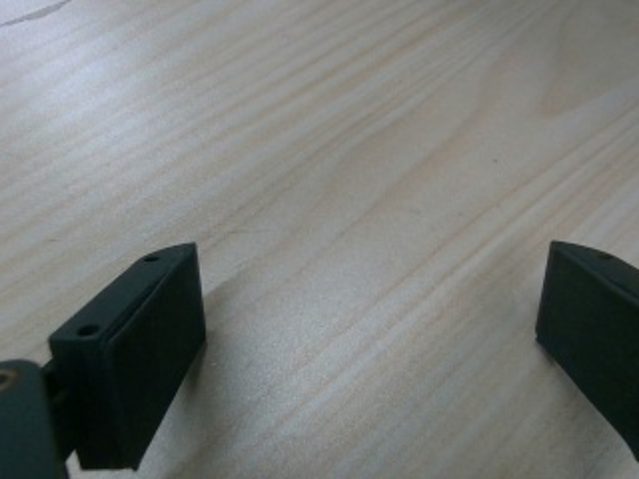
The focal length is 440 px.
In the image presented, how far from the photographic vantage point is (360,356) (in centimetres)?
10.0

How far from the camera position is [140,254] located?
11.5 centimetres

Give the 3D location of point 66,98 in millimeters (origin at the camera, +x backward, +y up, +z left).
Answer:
(-142, 45, 81)

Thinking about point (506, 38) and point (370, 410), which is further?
point (506, 38)

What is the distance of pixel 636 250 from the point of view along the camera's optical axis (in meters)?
0.110

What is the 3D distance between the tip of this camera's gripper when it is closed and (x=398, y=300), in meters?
0.011

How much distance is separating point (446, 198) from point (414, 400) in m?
0.055

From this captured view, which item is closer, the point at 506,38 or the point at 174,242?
the point at 174,242

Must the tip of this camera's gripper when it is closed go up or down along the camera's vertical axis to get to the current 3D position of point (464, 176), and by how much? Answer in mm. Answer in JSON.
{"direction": "up", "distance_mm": 26}

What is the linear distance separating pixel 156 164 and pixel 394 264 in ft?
0.244

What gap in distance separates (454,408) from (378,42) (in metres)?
0.122

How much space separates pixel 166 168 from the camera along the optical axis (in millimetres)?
128

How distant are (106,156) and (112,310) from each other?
0.261 feet

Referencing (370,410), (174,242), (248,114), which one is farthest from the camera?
(248,114)

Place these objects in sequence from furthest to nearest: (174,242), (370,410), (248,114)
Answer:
(248,114) → (174,242) → (370,410)

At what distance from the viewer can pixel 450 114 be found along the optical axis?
135mm

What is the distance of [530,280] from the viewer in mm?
107

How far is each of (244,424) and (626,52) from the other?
0.171 meters

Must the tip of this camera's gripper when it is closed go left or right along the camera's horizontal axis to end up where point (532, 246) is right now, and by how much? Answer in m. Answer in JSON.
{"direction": "right", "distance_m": 0.041}

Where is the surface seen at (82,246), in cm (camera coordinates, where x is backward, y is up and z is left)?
(-11.6, -0.2, 6.2)

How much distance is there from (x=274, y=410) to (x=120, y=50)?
132 mm

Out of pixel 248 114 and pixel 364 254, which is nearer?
pixel 364 254

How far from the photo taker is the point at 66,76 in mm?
147

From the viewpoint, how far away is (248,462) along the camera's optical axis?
9.0cm

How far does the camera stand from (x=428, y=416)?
0.093 meters

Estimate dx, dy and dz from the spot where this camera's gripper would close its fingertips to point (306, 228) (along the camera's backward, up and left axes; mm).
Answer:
(-4, 11, 18)

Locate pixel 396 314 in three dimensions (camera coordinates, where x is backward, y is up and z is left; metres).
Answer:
(-0.104, -0.018, -0.019)
